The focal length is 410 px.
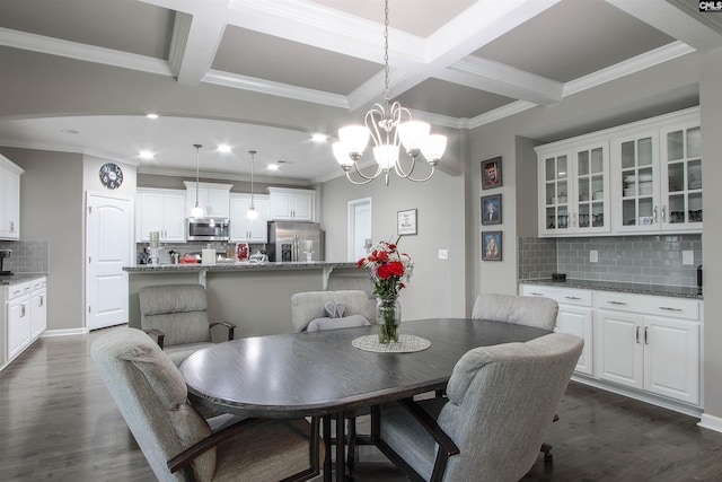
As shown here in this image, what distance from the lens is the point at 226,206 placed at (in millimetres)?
7523

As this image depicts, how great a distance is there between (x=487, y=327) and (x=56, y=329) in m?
5.87

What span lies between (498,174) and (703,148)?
174 cm

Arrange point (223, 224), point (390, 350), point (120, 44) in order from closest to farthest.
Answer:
1. point (390, 350)
2. point (120, 44)
3. point (223, 224)

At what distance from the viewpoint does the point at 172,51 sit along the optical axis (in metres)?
2.82

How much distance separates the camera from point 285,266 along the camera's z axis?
13.0 feet

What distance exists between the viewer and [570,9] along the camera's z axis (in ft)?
7.97

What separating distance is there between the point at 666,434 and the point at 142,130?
18.7ft

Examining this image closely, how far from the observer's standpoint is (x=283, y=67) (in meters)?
3.17

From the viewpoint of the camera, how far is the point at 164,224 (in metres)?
7.07

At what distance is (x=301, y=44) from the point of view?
2.83 meters

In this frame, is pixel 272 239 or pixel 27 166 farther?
pixel 272 239

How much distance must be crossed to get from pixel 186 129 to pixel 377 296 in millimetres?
3837

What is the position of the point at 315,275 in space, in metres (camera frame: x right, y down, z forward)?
(-0.47, 0.36, 4.26)

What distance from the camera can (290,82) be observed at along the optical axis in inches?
137

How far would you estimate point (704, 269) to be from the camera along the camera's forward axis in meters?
2.77

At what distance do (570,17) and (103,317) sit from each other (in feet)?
22.1

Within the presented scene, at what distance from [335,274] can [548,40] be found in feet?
9.24

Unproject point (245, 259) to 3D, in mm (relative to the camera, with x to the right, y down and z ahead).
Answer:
(-1327, 207, 4730)

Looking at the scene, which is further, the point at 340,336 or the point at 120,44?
the point at 120,44

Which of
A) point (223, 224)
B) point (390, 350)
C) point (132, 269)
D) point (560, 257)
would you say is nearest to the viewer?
point (390, 350)

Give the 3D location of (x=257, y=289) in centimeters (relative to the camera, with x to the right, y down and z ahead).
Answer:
(-98, 46, 391)

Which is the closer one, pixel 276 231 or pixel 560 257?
pixel 560 257
